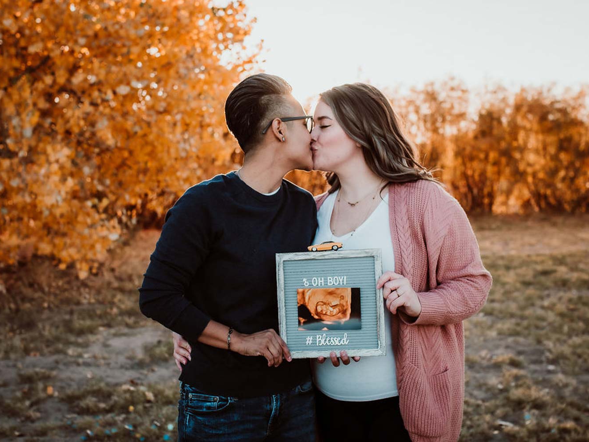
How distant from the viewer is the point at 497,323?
23.6 ft

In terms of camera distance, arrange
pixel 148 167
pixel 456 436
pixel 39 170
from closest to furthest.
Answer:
1. pixel 456 436
2. pixel 39 170
3. pixel 148 167

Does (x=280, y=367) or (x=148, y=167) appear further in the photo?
(x=148, y=167)

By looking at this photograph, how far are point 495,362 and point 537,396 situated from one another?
0.94 meters

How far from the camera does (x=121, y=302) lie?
830cm

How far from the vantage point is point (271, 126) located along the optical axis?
2.39m

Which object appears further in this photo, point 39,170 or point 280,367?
point 39,170

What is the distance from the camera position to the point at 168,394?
16.9 feet

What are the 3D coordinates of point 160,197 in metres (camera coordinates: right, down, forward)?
(-2.22, -0.38, 9.22)

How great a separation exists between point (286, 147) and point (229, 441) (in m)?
1.24

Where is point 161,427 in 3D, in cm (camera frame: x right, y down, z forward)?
(-109, 170, 459)

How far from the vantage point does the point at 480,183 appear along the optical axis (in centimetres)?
1751

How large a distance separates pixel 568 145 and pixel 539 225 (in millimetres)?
2697

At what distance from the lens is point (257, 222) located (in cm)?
230

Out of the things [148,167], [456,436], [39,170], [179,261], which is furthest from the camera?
[148,167]

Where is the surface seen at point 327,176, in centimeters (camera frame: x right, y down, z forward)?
(18, -24, 308)

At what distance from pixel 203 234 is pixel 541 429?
363 cm

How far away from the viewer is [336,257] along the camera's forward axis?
7.20 ft

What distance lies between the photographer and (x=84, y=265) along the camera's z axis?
6989 millimetres

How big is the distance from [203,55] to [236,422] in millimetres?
5350

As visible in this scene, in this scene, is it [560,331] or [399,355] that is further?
[560,331]

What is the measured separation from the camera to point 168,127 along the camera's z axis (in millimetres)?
6604

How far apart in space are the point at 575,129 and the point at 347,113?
52.0 ft
